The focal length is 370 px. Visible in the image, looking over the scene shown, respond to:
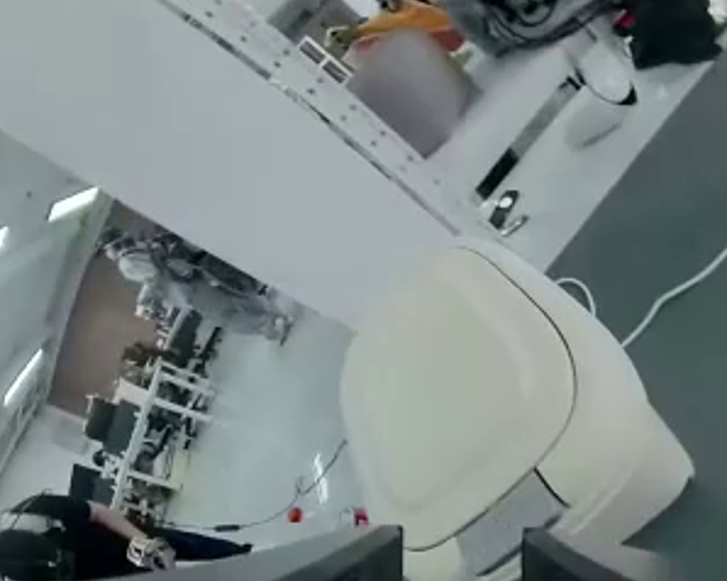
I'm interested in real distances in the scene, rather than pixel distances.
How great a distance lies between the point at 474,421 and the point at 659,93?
1.157 meters

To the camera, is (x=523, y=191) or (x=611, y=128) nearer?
(x=611, y=128)

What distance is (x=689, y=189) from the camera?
0.503 meters

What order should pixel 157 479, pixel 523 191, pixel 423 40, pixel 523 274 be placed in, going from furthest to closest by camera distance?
1. pixel 157 479
2. pixel 523 191
3. pixel 423 40
4. pixel 523 274

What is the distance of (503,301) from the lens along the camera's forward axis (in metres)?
0.241

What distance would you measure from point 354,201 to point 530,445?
420 mm

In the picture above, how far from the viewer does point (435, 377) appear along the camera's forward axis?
26.0 cm

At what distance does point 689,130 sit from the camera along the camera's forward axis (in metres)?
0.561

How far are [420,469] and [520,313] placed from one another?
125 mm

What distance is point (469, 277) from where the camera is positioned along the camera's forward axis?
0.927ft

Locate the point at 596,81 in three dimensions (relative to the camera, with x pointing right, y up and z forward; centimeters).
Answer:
(40.8, 41.8, 58.1)

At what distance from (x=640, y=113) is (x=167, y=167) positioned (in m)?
1.125

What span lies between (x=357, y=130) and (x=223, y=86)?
0.668ft

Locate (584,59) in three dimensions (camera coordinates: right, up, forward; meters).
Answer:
(0.376, 0.453, 0.572)

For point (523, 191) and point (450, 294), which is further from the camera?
point (523, 191)

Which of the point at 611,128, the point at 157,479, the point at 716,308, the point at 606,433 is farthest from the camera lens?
the point at 157,479

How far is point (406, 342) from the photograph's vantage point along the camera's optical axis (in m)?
0.309

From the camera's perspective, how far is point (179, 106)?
1.440 feet

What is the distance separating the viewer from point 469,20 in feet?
2.403

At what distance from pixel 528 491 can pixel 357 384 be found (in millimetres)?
201

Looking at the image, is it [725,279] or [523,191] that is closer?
[725,279]

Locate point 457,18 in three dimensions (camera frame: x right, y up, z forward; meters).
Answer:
(0.177, 0.635, 0.767)

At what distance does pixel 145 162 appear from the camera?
446 millimetres
